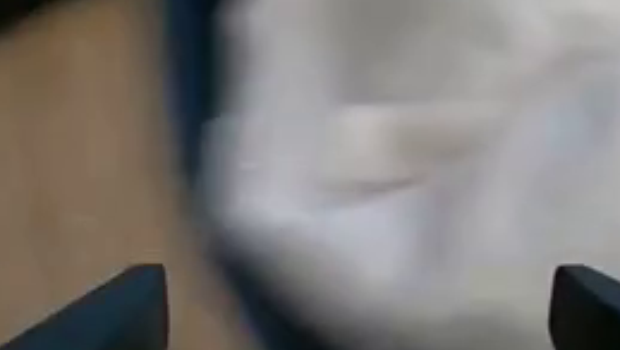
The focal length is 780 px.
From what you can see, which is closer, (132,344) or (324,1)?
(132,344)

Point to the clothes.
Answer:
(592, 161)

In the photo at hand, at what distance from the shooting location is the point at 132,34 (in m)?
0.70

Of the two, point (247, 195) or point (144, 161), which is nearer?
point (247, 195)

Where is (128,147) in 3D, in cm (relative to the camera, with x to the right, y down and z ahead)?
(-15.1, -2.3, 63.9)

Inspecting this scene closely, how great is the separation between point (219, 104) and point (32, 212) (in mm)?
323

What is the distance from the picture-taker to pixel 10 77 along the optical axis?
70.6cm

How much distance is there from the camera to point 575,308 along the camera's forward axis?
3.99 inches

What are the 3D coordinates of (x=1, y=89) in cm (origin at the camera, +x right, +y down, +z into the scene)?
(-28.3, -7.8, 70.0)

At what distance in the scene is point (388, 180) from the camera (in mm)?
334

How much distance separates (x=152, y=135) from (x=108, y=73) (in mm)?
85

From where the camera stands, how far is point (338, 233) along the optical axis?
31.0cm

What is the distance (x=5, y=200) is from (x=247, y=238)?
1.334 feet

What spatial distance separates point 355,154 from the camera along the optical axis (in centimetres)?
33.2

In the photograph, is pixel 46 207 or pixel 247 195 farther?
pixel 46 207

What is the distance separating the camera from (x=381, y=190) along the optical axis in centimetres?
33.4

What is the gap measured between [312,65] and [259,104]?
0.03 m

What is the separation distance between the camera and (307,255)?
0.30m
